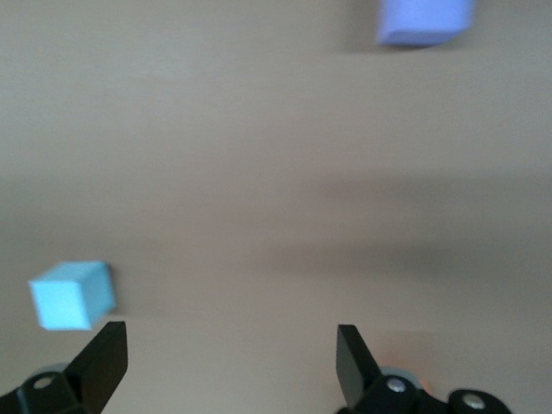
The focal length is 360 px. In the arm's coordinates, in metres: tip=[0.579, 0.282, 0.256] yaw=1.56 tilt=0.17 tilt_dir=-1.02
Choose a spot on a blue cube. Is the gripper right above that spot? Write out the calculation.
Blue cube: at (72, 295)
Where the gripper would land: (279, 206)
Gap right in the picture: about -0.232 m
Gap up in the picture: about -0.095 m
Picture right, in the arm's axes = (cos(yaw), sin(yaw)) = (cos(1.56), sin(1.56)) = (0.011, 1.000)
Picture up, in the arm's axes = (-sin(yaw), cos(yaw)) = (-1.000, 0.011)
Move = gap right * picture right + gap up * picture up = -0.232 * (0.011, 1.000) + (-0.095) * (-1.000, 0.011) = (0.092, -0.233) m
Goal = tip + move = (0.579, 0.282) + (0.092, -0.233) = (0.671, 0.049) m
Length of the move = sqrt(0.092^2 + (-0.233)^2) = 0.251 m
Lined up (within 0.02 m)? 0.251 >= 0.02, so no
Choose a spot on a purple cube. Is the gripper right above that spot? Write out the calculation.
Purple cube: at (425, 9)
Where the gripper would land: (279, 206)
Gap right in the picture: about 0.129 m
Gap up in the picture: about 0.186 m
Picture right, in the arm's axes = (cos(yaw), sin(yaw)) = (cos(1.56), sin(1.56)) = (0.011, 1.000)
Picture up, in the arm's axes = (-sin(yaw), cos(yaw)) = (-1.000, 0.011)
Move = gap right * picture right + gap up * picture up = 0.129 * (0.011, 1.000) + 0.186 * (-1.000, 0.011) = (-0.185, 0.131) m
Goal = tip + move = (0.579, 0.282) + (-0.185, 0.131) = (0.394, 0.413) m
Length of the move = sqrt((-0.185)^2 + 0.131^2) = 0.227 m
Lined up (within 0.02 m)? 0.227 >= 0.02, so no
